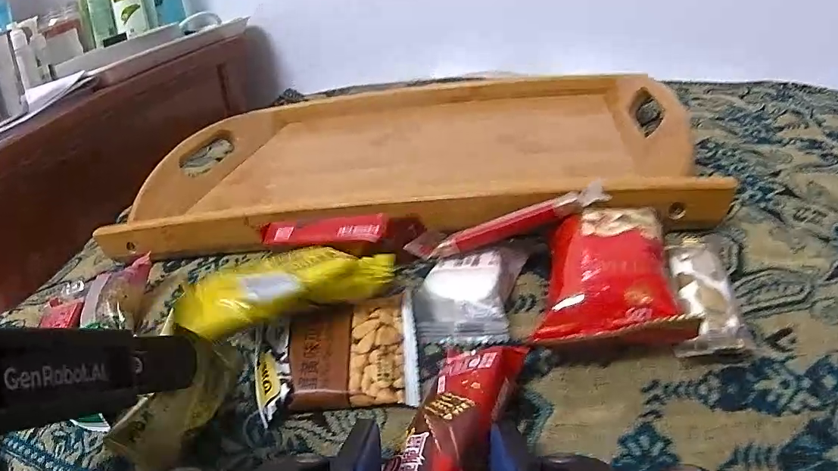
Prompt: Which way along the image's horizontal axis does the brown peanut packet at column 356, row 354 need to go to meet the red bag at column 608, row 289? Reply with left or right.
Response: right

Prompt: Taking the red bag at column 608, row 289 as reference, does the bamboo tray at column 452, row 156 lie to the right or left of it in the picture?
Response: left

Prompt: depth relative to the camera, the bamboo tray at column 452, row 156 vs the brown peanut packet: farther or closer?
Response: farther

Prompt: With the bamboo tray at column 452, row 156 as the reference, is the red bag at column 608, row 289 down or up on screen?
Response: down

